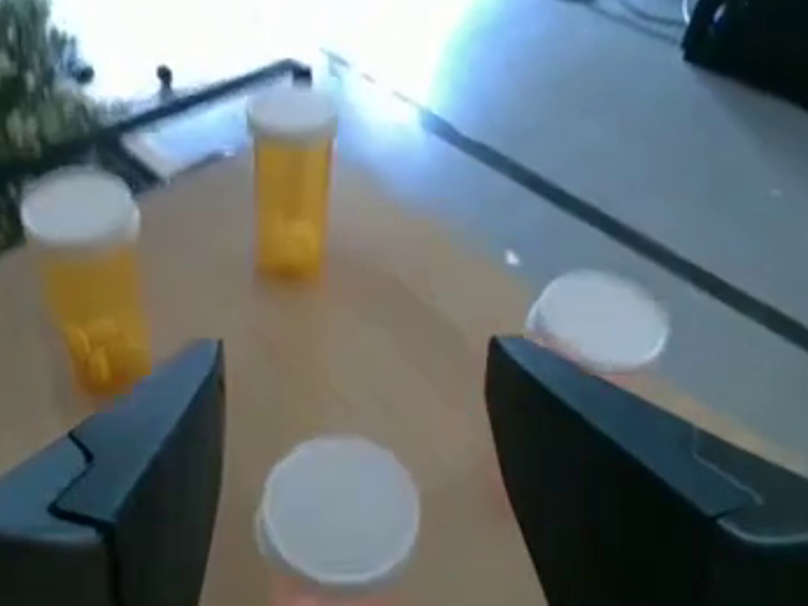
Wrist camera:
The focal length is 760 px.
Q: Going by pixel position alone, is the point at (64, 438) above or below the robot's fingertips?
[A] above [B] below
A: [B]
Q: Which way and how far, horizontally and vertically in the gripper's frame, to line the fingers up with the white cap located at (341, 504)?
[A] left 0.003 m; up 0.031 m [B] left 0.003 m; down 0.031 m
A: [B]
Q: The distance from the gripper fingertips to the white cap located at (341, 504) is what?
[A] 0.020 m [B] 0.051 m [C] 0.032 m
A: [C]
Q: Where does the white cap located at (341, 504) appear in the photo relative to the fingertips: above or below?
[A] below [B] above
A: [A]
